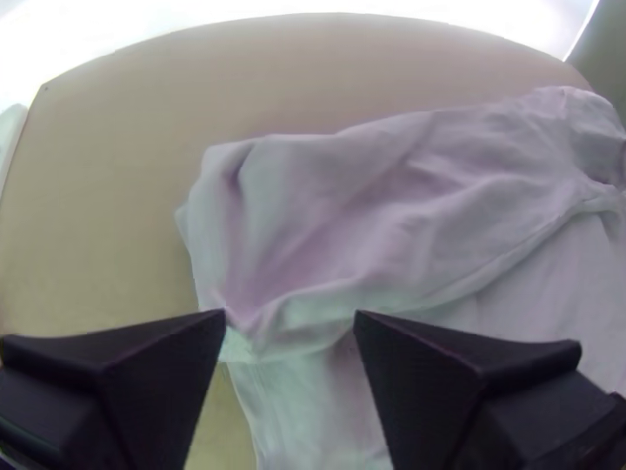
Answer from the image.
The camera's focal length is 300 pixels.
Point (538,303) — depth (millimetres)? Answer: 196 millimetres.
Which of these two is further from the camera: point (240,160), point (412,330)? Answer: Point (240,160).
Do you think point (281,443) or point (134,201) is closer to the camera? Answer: Point (281,443).
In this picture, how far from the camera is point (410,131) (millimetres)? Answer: 230 millimetres.
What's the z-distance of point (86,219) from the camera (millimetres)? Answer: 199 millimetres.
